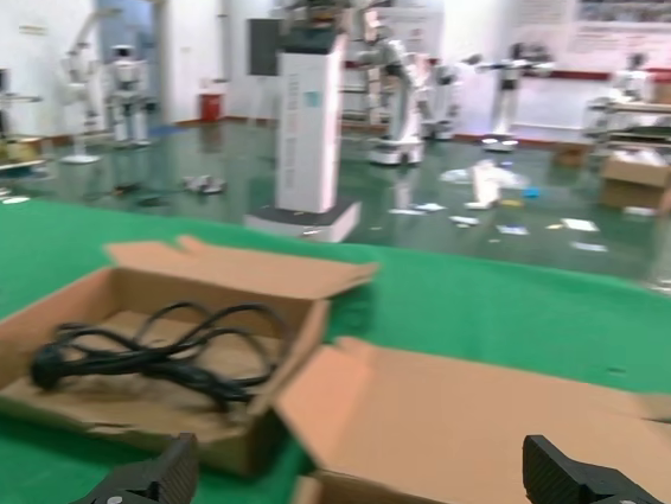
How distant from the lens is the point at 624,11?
5753mm

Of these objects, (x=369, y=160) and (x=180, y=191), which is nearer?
(x=180, y=191)

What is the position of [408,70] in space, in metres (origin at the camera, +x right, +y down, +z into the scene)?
(0.779, -1.945, 4.987)

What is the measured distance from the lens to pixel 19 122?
4670mm

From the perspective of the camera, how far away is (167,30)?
241.08 inches

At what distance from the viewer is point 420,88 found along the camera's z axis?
522.2cm

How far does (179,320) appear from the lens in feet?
1.669

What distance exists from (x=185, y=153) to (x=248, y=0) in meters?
2.489

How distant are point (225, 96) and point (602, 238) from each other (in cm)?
545.2

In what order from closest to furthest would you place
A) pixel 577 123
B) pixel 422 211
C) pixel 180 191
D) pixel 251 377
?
pixel 251 377 → pixel 422 211 → pixel 180 191 → pixel 577 123

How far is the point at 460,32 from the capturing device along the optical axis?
613.7cm

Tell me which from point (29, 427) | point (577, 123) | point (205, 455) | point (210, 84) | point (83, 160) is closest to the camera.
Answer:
point (205, 455)

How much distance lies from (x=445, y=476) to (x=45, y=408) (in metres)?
0.268

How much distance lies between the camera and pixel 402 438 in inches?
12.35

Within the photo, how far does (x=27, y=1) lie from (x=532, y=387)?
20.187 ft

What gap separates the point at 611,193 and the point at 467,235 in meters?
2.045

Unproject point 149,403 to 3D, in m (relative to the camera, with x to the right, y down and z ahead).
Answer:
(-0.154, 0.126, 0.380)

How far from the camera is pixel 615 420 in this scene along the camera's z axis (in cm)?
38.2

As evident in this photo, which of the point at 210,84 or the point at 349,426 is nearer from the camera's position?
the point at 349,426

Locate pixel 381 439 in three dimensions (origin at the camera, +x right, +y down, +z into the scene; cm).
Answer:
(3.0, 12.4, 30.7)

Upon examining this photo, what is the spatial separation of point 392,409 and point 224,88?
7.211 metres

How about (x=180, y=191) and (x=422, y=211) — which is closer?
(x=422, y=211)

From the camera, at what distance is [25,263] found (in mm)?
630
